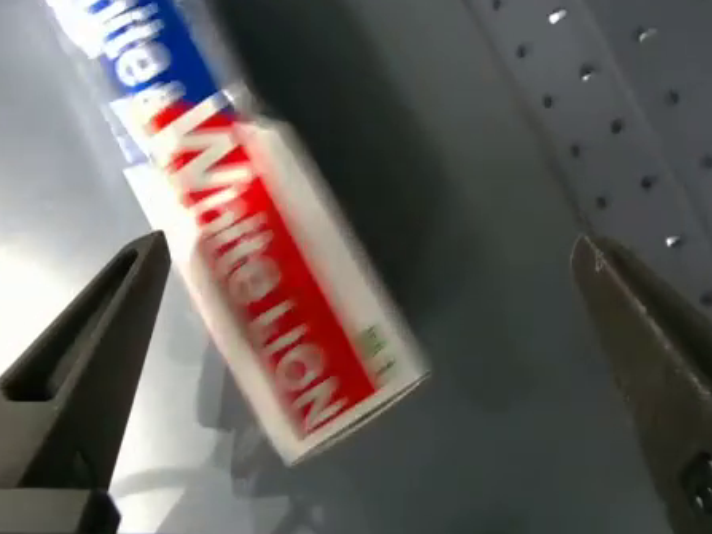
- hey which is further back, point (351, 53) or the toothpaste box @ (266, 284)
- That's point (351, 53).
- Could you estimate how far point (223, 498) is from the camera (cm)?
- About 17.5 centimetres.
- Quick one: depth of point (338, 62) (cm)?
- I'd estimate 23.4 centimetres.
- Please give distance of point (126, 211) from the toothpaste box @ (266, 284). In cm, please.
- The distance is about 8.0 centimetres.
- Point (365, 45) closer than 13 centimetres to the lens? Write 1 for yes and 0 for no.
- 0
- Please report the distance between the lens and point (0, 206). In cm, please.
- It's roughly 17.5 centimetres from the lens.
